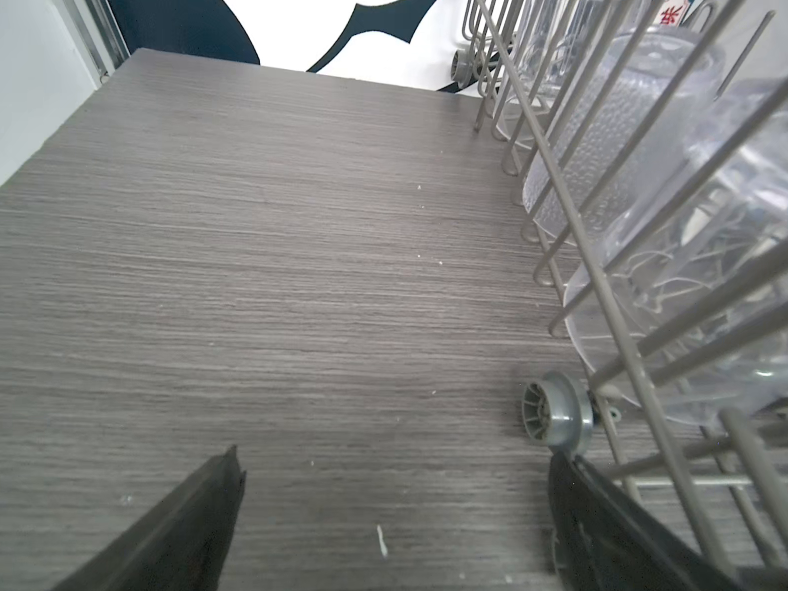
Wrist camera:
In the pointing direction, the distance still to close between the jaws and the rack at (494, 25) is 12.5 inches.
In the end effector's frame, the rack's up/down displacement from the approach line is 5.9 inches up.
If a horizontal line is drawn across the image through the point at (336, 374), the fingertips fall below it.
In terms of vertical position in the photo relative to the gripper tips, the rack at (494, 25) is further up.
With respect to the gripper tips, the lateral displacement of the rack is 3.9 inches right.
